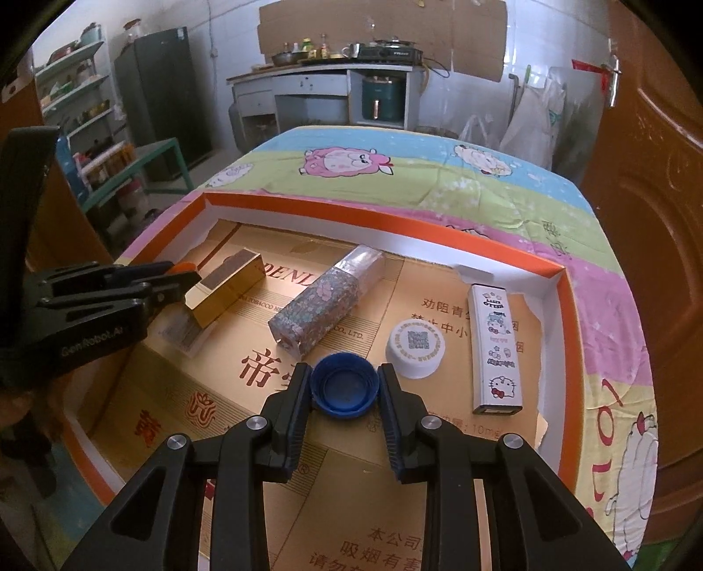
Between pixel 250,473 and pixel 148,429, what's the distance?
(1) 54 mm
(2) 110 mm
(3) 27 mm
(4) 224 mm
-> (2)
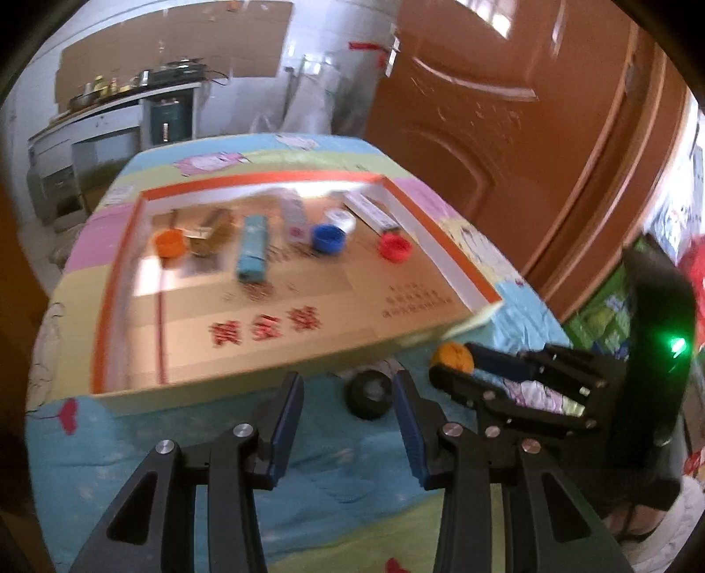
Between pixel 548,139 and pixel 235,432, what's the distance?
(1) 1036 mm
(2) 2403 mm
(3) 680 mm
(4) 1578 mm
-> (3)
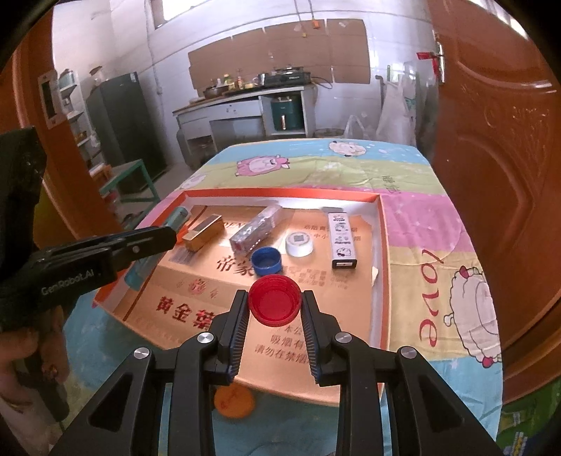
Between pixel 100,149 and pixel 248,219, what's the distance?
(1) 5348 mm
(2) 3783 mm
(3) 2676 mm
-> (3)
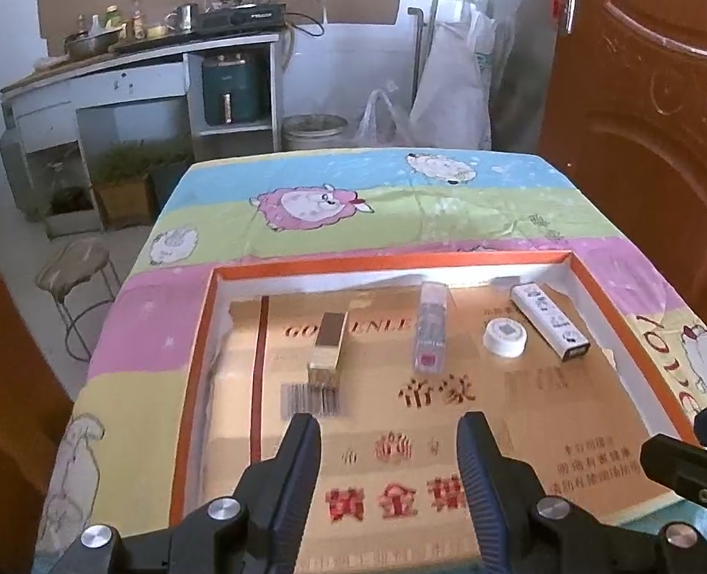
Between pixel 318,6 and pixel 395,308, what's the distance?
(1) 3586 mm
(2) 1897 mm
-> (2)
